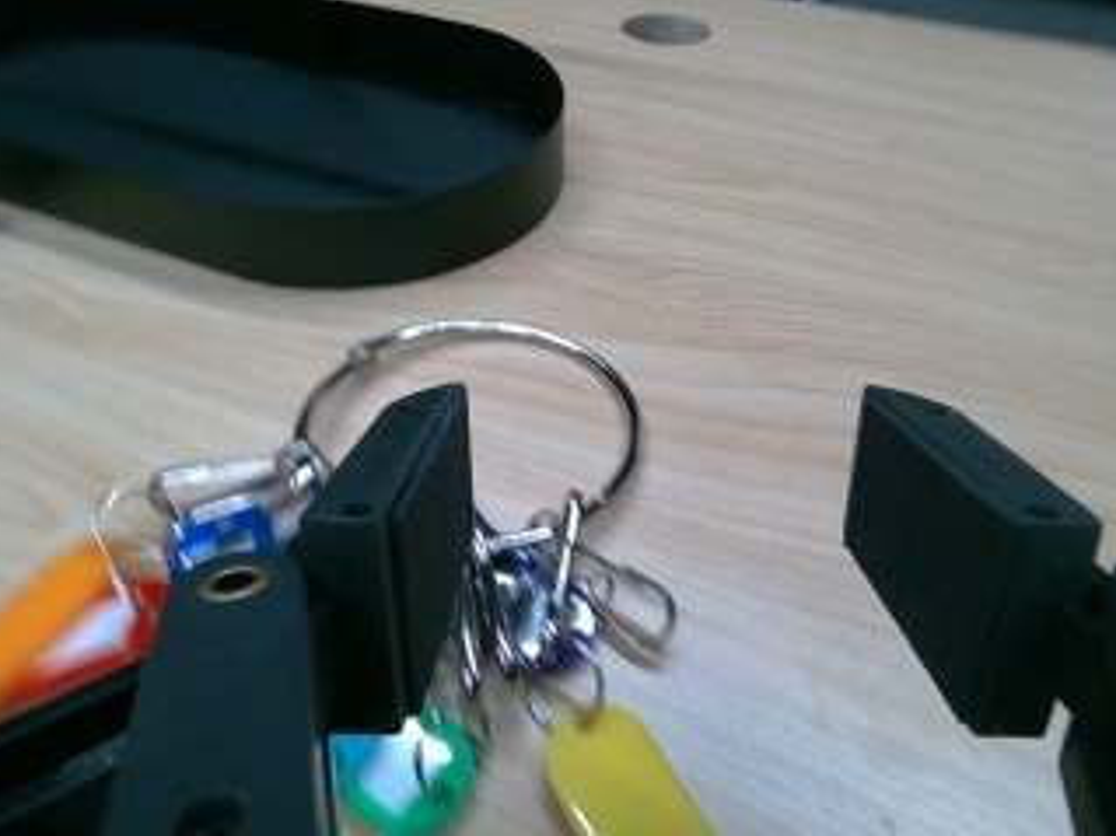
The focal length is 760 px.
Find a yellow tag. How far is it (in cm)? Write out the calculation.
Pixel: (620, 792)
Endpoints: (547, 771), (673, 771)
Apparent size = 673 - 547 = 126 px
Physical size: about 2.3 cm
Depth = focal length * physical size / apparent size = 760 * 2.3 / 126 = 13.9 cm
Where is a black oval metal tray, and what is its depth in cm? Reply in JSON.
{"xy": [306, 141], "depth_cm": 30.8}
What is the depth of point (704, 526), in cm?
18.4
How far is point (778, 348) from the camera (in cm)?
23.2
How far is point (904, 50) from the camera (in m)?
0.413
